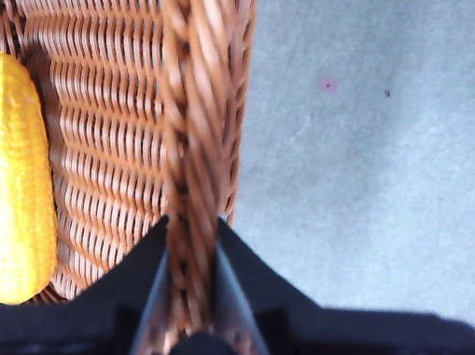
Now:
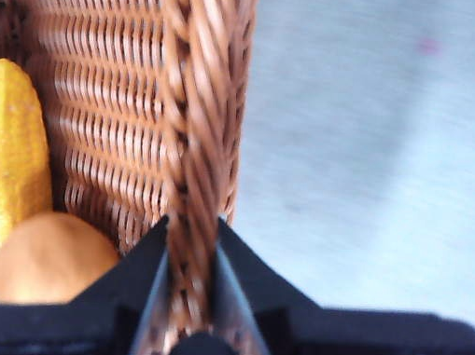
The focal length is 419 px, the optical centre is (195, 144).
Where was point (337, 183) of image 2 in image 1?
[269, 216]
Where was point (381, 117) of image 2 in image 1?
[297, 152]
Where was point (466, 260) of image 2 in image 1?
[397, 277]
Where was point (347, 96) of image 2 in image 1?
[265, 136]
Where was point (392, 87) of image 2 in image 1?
[302, 123]
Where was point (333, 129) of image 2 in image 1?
[258, 167]
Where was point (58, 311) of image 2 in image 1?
on the gripper
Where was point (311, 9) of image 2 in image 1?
hidden
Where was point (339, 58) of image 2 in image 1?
[252, 103]
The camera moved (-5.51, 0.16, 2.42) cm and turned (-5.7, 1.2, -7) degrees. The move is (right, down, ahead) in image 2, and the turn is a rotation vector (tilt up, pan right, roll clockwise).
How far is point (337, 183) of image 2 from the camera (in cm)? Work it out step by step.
Match in image 1: (269, 216)
Lens distortion: small
Without the rotation = (269, 216) rotated by (5.7, -1.2, 7) degrees = (252, 181)
Disparity in x = 252 − 337 = -85 px
Pixels from centre = 252 − 195 = 57 px
Depth = (focal length × move right − pixels from centre × move ahead) / disparity = (419 × (-5.51) − 57 × 2.42) / (-85) = (-2308.69 − 137.94) / (-85) = -2446.63 / (-85) = 28.8 cm
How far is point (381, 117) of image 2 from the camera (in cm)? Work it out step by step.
Match in image 1: (297, 152)
Lens distortion: small
Without the rotation = (297, 152) rotated by (5.7, -1.2, 7) degrees = (289, 122)
Disparity in x = 289 − 381 = -92 px
Pixels from centre = 289 − 195 = 94 px
Depth = (focal length × move right − pixels from centre × move ahead) / disparity = (419 × (-5.51) − 94 × 2.42) / (-92) = (-2308.69 − 227.48) / (-92) = -2536.17 / (-92) = 27.6 cm
